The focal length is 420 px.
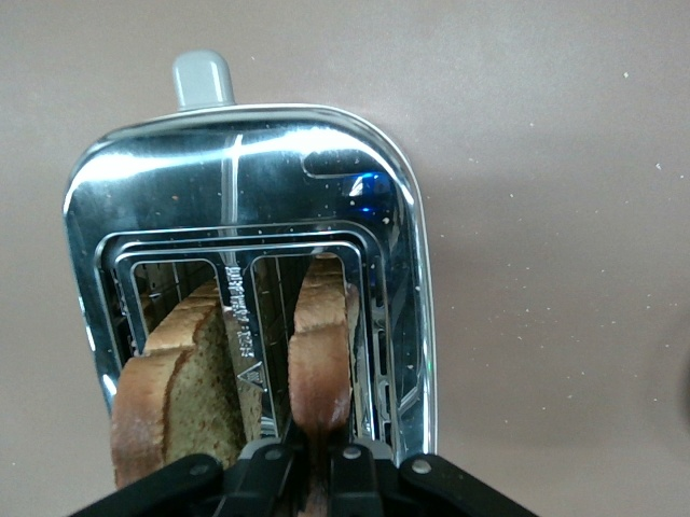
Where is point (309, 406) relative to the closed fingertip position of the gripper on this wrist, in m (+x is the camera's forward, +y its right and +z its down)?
(-0.031, -0.002, -0.016)

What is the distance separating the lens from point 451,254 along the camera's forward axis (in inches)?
13.45

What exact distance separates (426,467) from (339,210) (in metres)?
0.09

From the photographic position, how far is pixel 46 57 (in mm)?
331

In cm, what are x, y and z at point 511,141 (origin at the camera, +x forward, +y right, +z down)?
(31.2, 12.2, -9.1)

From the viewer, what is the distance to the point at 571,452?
0.38 meters

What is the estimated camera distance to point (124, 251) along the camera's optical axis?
171mm

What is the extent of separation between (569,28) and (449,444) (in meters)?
0.36

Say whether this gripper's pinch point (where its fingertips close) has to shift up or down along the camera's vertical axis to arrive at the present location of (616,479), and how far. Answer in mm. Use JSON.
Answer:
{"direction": "down", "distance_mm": 140}

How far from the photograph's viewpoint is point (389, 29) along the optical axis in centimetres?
29.9

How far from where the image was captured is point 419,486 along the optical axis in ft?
0.34

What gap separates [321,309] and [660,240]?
302 millimetres

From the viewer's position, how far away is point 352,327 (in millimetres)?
167

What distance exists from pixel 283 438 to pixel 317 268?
6.9 cm

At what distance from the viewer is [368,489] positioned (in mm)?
95

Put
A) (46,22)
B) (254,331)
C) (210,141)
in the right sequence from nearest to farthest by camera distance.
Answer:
1. (210,141)
2. (254,331)
3. (46,22)

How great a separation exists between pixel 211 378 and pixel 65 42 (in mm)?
318

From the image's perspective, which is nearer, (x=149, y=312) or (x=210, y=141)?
(x=210, y=141)

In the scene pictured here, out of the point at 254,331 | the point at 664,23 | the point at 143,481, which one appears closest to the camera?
the point at 143,481

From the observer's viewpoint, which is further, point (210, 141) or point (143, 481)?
point (210, 141)

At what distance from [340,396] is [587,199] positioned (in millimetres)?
276

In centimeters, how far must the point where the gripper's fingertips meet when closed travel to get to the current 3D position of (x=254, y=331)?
4.5

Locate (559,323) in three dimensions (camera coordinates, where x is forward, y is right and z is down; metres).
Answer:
(0.348, 0.176, 0.051)

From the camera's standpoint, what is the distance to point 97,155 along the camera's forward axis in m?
0.16

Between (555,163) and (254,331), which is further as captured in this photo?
(555,163)

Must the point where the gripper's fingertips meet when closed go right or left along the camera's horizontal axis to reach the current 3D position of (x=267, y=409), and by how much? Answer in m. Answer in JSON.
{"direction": "left", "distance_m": 0.026}

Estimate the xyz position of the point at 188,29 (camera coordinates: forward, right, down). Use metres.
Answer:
(0.314, -0.122, -0.177)
